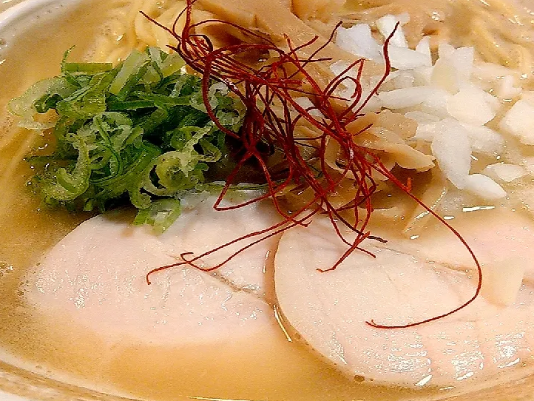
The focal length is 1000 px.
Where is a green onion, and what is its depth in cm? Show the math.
Position in the image: (126, 133)
Edges: (23, 126), (239, 127)
Apparent span = sqrt((239 - 23)^2 + (127 - 126)^2) = 216 px
Actual span: about 4.6 cm
Depth = focal length * actual span / apparent span = 1000 * 4.6 / 216 = 21.3 cm
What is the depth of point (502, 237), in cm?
21.2
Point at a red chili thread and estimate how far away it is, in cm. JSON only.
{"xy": [280, 136], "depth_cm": 21.8}
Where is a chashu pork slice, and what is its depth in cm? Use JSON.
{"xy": [406, 302], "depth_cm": 19.7}
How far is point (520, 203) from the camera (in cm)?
22.3
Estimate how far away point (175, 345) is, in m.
0.192
